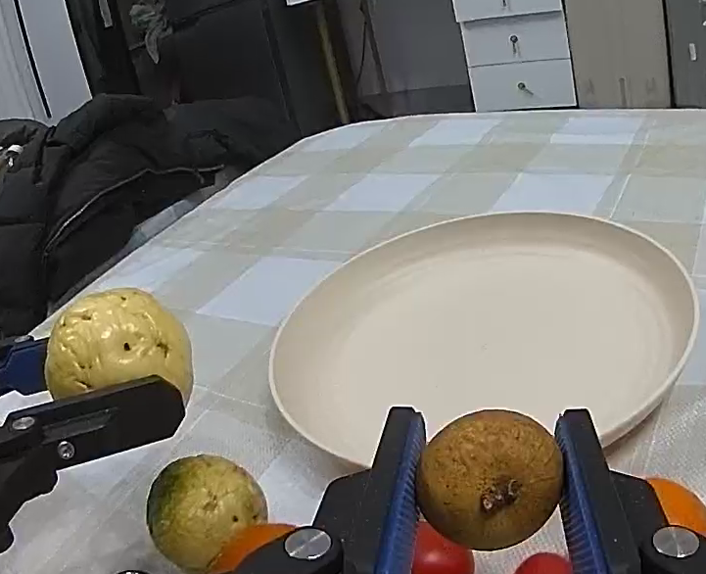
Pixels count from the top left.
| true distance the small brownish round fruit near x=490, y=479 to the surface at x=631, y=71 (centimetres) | 205.6 |
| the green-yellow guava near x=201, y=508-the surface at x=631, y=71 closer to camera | green-yellow guava near x=201, y=508 |
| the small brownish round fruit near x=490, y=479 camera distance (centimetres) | 9.8 |
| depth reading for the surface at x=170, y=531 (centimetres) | 18.7 |
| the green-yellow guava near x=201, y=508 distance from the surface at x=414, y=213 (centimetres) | 30.7 |
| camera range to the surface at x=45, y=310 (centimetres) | 79.6 |
